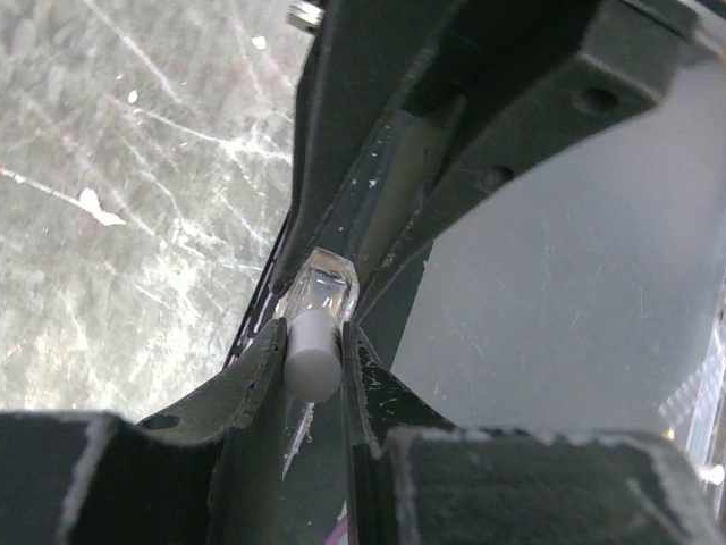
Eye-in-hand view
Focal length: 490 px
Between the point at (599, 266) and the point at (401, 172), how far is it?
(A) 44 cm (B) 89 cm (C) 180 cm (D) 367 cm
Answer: (A)
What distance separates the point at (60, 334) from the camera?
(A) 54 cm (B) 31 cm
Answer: (B)
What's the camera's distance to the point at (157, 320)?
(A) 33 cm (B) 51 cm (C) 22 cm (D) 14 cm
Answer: (A)
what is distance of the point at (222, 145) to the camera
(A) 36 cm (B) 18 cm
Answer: (A)
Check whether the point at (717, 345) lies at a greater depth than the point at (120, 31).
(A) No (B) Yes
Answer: (B)
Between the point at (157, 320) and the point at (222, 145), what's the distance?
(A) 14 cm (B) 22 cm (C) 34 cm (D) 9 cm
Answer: (A)
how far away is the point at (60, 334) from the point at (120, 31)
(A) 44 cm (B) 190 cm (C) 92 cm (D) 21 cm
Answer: (D)
